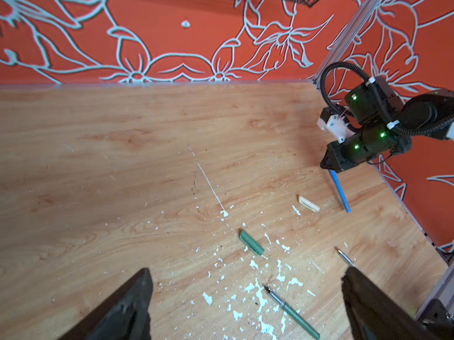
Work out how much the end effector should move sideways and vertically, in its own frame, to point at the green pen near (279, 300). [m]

right by 0.059 and down by 0.274

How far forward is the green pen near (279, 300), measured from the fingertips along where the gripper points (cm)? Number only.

15.2

